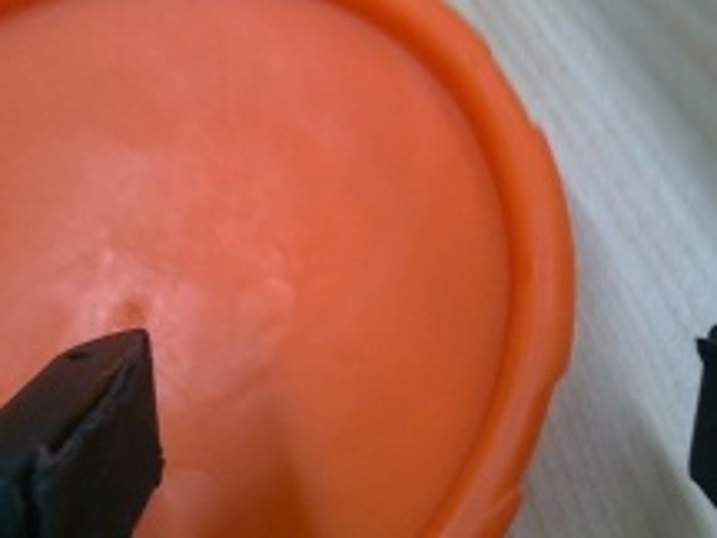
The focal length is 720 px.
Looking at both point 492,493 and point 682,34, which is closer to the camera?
point 492,493

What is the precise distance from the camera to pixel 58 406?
0.072m

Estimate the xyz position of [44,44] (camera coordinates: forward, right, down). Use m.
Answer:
(0.157, -0.067, -0.047)

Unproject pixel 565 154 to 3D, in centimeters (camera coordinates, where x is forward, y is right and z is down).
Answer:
(13.4, 3.8, -2.1)

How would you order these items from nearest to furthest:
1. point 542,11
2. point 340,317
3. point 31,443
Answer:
point 31,443, point 340,317, point 542,11

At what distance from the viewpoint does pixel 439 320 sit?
120 millimetres

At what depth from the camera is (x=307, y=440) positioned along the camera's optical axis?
10.6cm

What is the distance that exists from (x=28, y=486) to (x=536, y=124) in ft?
0.358

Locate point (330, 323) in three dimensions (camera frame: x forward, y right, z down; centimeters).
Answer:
(12.4, -0.5, 0.9)

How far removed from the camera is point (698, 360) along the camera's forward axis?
11.4 centimetres

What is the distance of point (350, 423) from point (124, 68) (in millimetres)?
88

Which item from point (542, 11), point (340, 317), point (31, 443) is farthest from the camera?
point (542, 11)

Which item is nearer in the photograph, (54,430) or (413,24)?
(54,430)

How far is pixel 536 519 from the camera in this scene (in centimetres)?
10.7

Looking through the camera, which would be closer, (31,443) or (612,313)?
(31,443)

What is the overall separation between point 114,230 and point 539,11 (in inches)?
3.71

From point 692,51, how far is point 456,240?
6.1 centimetres

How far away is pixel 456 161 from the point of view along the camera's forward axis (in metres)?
0.131

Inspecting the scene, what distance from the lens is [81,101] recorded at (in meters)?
0.146

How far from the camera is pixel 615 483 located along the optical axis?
0.108 meters

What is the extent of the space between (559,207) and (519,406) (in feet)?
0.113

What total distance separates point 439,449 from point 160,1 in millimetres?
111

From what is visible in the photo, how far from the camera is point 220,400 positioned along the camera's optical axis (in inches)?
4.08
